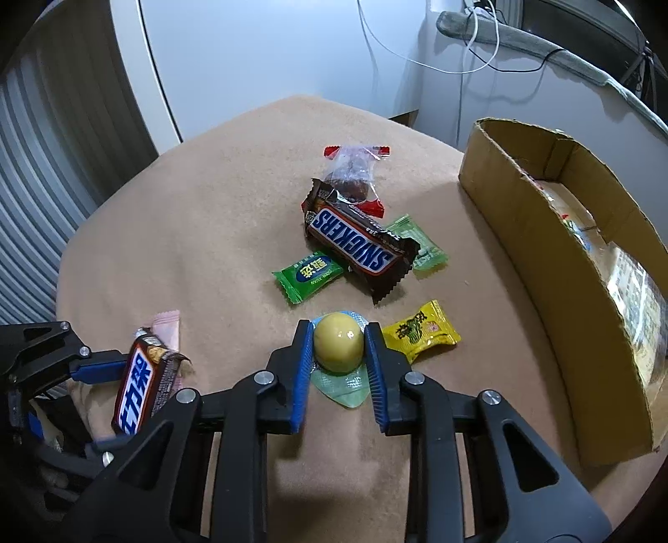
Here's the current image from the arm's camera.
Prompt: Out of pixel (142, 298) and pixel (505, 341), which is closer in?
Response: pixel (505, 341)

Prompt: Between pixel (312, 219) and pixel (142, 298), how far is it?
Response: 0.140 m

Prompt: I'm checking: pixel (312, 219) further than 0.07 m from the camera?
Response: yes

